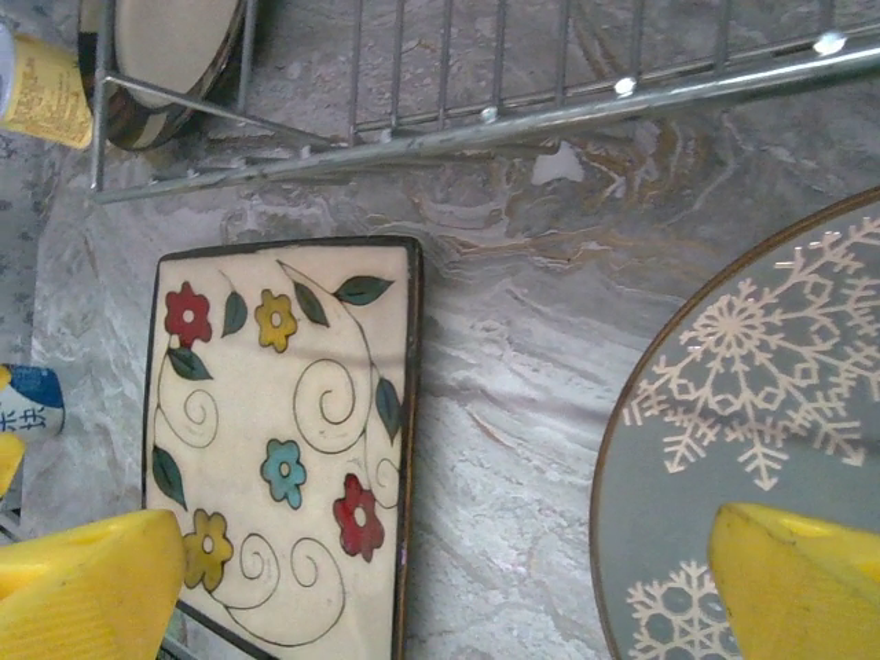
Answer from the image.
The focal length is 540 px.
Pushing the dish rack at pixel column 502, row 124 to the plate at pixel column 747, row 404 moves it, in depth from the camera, farther
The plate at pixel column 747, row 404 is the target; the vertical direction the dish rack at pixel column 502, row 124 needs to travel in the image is down.
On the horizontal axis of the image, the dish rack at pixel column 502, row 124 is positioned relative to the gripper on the right.
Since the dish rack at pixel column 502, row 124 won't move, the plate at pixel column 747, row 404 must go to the left in the image to meet it.
